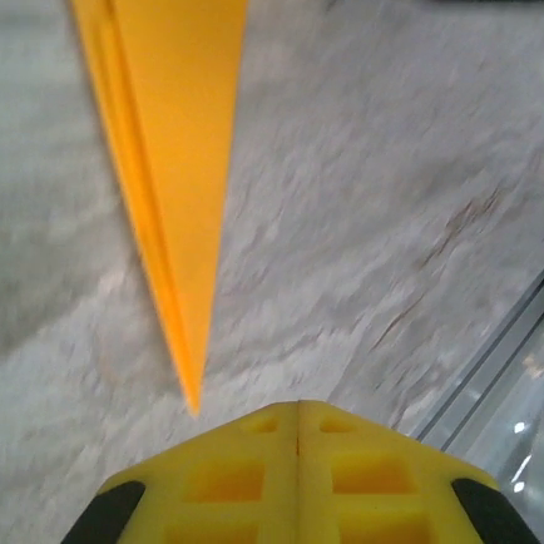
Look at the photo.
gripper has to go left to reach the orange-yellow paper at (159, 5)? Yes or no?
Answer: yes
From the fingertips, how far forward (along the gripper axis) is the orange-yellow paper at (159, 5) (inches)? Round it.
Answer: Looks like 2in.
